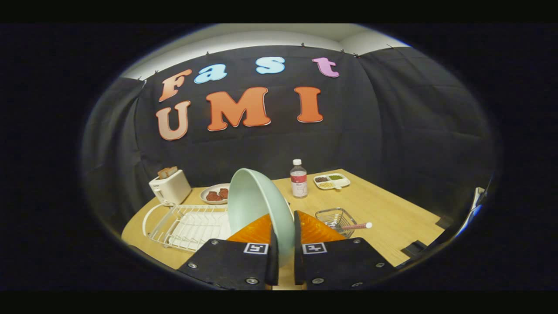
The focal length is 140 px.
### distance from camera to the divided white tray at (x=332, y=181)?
625mm

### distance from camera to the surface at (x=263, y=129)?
734mm

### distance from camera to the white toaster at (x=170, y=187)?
477mm

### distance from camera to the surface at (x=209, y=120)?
684mm

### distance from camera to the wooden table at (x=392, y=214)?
320mm

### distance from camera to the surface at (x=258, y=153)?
762mm

